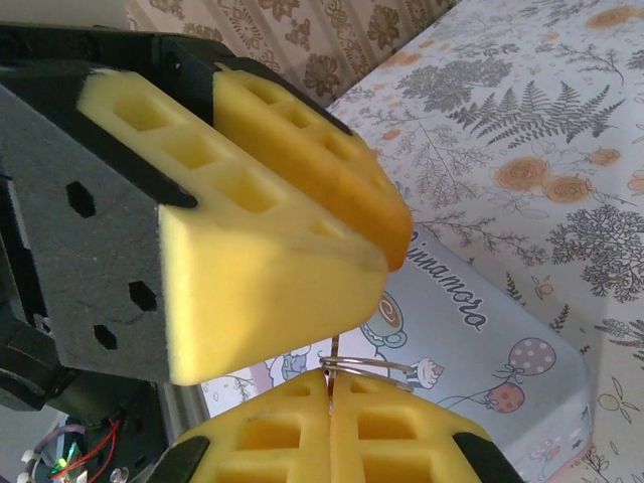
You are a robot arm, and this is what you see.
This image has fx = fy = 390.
measured depth of the surface at column 495, row 377 (cm): 15.5
camera depth of the surface at column 299, row 36 (cm): 62.3
closest between the surface at column 449, row 245 and the surface at column 395, row 360: surface at column 395, row 360
the surface at column 620, row 360 camera depth (cm): 20.4
